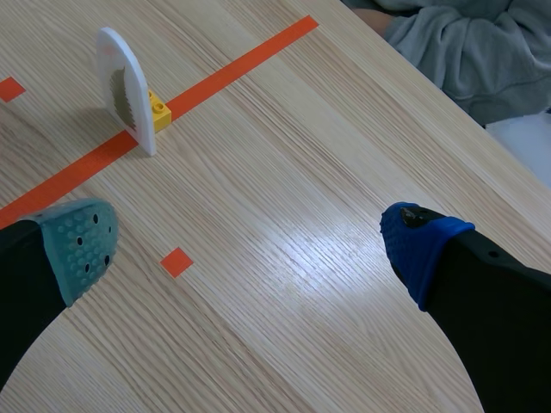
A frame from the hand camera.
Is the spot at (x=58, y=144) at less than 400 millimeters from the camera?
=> Yes.
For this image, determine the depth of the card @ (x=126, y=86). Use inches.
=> Around 10.2 inches.
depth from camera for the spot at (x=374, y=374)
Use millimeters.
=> Around 297 millimeters.
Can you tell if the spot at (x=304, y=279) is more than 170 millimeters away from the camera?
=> Yes.
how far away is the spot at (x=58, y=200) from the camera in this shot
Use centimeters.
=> Around 28.1 centimeters.
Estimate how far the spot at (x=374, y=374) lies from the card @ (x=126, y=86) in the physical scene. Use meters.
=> Around 0.320 meters.
